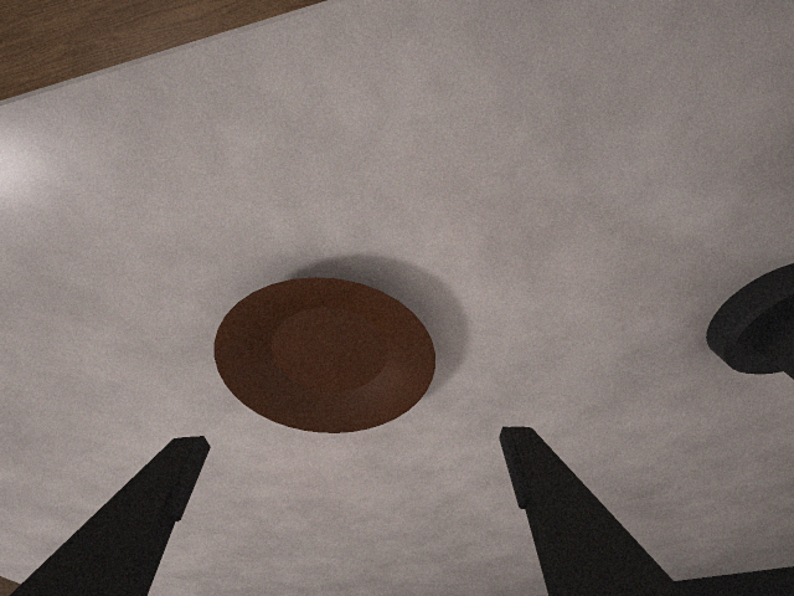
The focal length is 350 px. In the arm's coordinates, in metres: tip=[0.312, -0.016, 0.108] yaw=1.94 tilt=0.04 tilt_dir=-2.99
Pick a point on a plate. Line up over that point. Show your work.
Plate: pixel (324, 355)
Spot straight below the gripper: (367, 236)
Offset right in the picture ≈ -0.036 m
Offset up in the picture ≈ -0.092 m
Picture right, in the arm's axes = (cos(yaw), sin(yaw)) = (cos(1.94), sin(1.94)) = (-0.361, 0.933)
Picture up, in the arm's axes = (-sin(yaw), cos(yaw)) = (-0.933, -0.361)
Move = offset right × picture right + offset up × picture up = -0.036 × (-0.361, 0.933) + (-0.092) × (-0.933, -0.361) = (0.099, 0.000) m
New position = tip + move = (0.312, -0.016) + (0.099, 0.000) = (0.411, -0.016) m
Distance to move = √(0.099² + 0.000²) = 0.099 m
Lined up before moving (within 0.02 m)? 0.099 ≥ 0.02, so no
